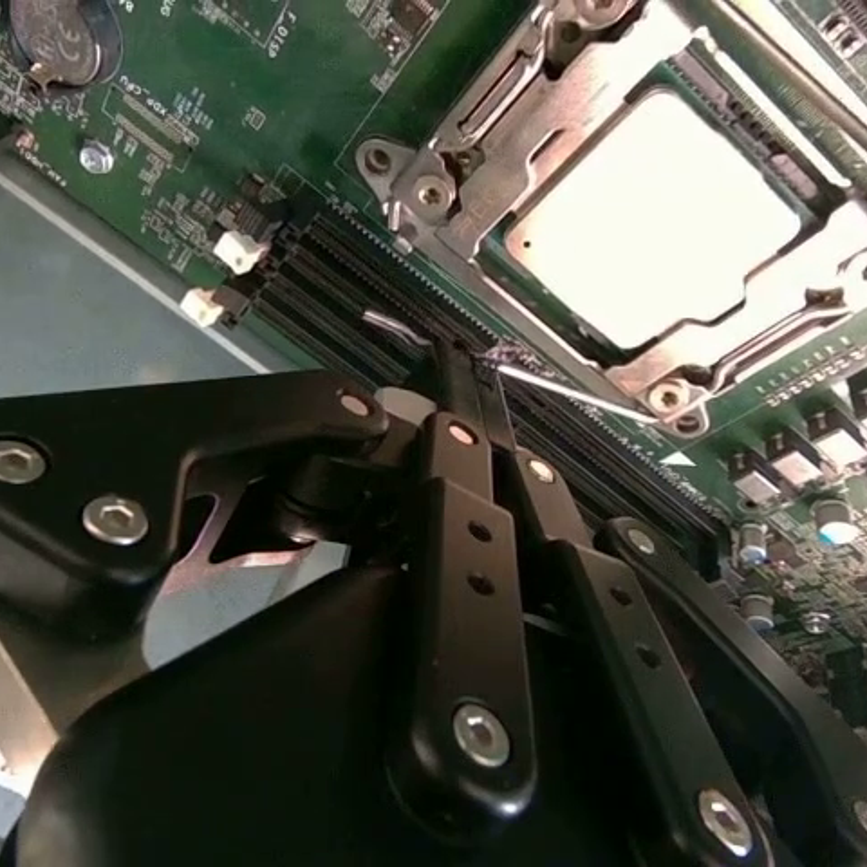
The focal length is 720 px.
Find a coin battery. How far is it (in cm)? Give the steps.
Pixel: (60, 27)
Opposite edges: (17, 45), (121, 45)
Size in pixels = 121 - 17 = 104 px
True size ≈ 2.2 cm
Depth = focal length · true size / size in pixels = 720 · 2.2 / 104 = 15.2 cm
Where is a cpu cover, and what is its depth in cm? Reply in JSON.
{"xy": [844, 244], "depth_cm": 12.7}
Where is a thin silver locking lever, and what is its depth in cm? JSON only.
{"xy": [553, 385], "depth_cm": 17.0}
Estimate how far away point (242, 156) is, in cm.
15.7
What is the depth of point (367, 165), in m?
0.149
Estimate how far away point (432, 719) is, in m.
0.063
